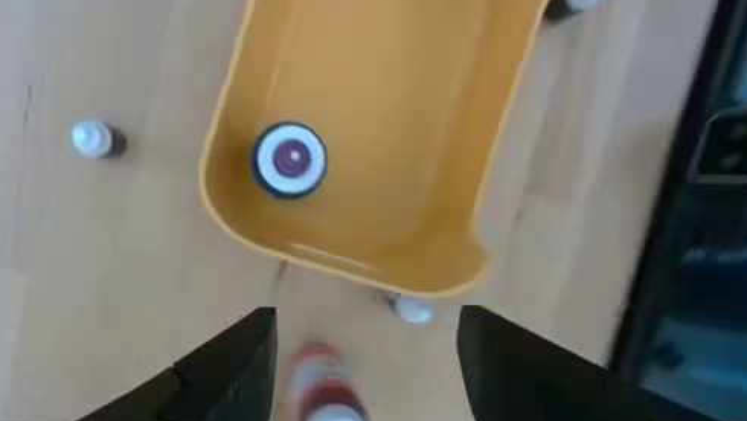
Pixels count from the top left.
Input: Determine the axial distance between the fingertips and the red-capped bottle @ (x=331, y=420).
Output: About 8.4 cm.
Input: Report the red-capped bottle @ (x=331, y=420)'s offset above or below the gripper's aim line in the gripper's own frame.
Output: 9.4 cm down.
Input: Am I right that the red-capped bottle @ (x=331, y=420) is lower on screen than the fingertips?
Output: Yes.
